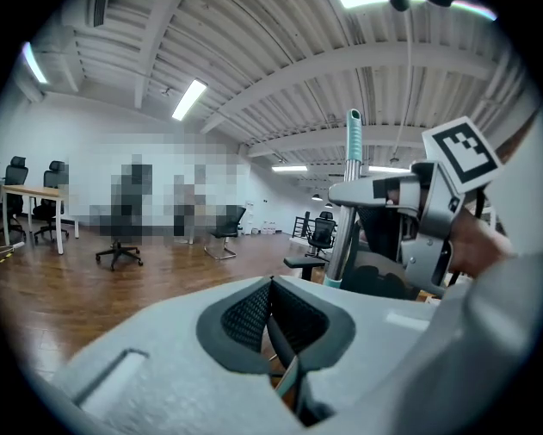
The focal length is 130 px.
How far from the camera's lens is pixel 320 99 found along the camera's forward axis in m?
1.609

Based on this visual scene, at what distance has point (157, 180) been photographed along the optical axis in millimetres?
2321

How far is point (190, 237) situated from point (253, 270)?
4.998ft

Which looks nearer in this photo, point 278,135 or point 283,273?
point 283,273

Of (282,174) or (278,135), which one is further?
(282,174)

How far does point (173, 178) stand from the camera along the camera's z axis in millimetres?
2586

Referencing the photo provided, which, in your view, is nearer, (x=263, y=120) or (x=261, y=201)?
(x=263, y=120)

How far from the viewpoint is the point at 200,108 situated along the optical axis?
2151 millimetres

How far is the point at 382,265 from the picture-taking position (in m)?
0.525

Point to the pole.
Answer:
[346, 221]

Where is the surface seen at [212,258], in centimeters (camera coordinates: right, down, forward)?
(-99.6, 70.8, 206.3)

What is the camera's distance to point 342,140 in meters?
2.137

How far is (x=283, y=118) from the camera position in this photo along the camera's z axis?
2324 millimetres

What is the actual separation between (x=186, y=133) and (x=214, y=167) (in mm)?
1175

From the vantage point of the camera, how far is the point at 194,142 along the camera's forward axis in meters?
2.726

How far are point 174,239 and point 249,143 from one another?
3.385 metres

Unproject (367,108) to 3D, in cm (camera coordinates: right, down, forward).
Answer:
(159.1, -178.4, 145.6)

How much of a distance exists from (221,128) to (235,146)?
70.9 cm
